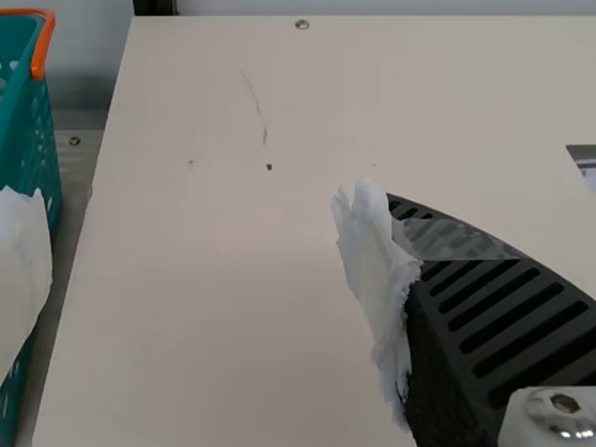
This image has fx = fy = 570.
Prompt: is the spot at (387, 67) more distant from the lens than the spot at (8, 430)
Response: yes

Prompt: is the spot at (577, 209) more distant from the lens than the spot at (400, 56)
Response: no

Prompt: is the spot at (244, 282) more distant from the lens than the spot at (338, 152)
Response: no

